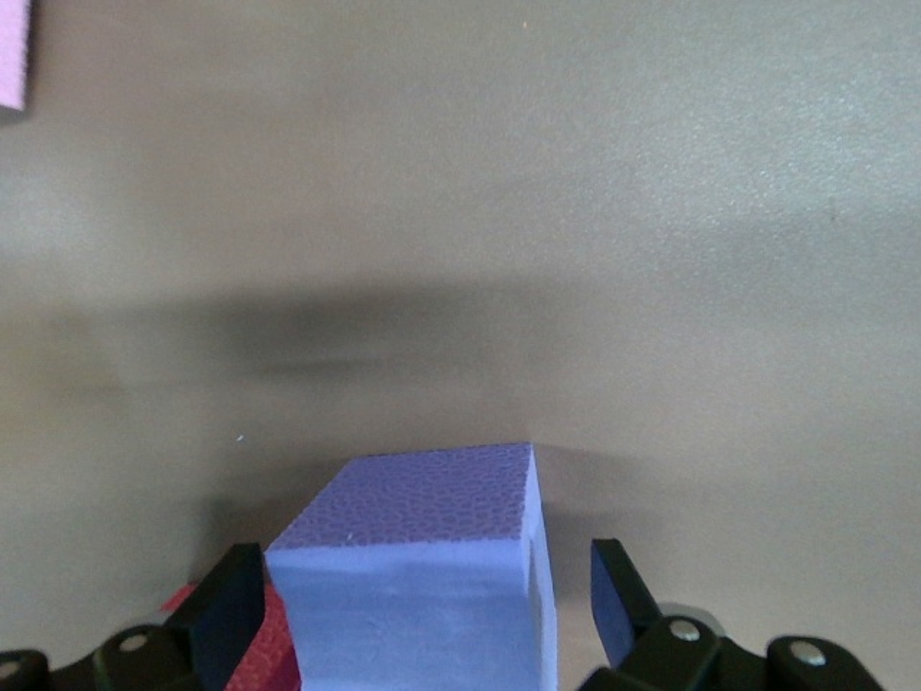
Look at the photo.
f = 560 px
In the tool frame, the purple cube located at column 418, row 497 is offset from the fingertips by 0.1 centimetres left, 2.2 centimetres up and 1.5 centimetres back.
